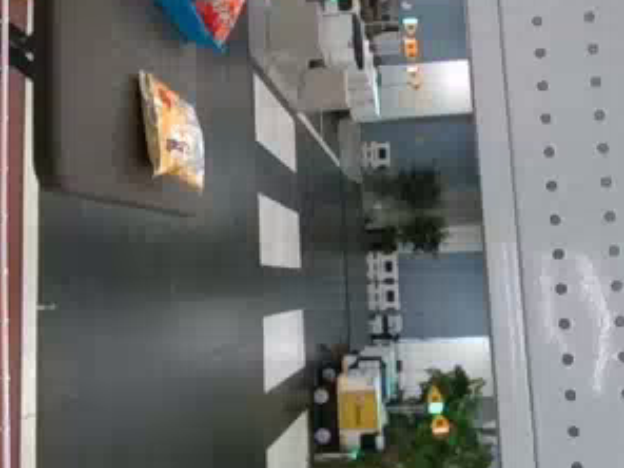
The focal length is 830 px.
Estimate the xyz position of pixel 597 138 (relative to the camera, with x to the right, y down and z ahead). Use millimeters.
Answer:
(133, -45, 387)

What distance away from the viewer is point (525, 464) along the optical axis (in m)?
0.386

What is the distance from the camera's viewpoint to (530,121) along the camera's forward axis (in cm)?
39.1

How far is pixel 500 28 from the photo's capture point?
393 millimetres

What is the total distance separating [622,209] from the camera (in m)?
0.385

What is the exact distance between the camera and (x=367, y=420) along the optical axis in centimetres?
733.5

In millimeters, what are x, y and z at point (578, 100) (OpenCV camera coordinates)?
(125, -63, 388)

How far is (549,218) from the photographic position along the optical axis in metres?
0.388

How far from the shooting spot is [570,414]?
0.385 m

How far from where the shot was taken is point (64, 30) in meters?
1.163

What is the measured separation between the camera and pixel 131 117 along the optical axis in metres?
1.400
